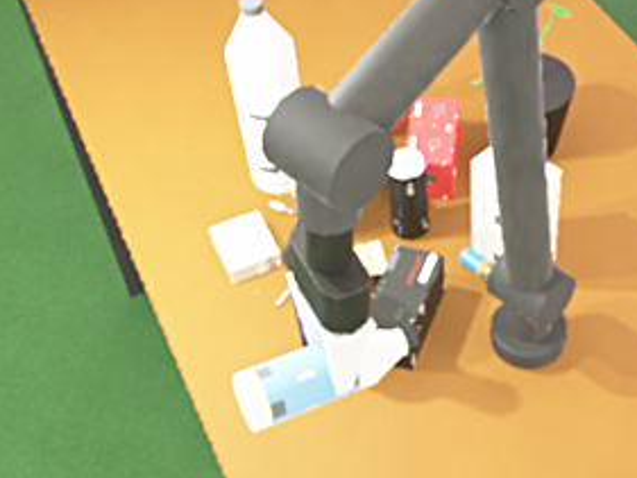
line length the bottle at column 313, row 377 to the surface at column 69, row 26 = 1.09 metres
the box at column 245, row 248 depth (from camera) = 1.57 metres
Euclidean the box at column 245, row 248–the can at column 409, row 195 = 0.24 metres
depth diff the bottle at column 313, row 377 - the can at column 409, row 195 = -0.42 metres
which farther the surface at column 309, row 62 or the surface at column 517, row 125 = the surface at column 309, row 62
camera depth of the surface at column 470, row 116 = 1.73 metres
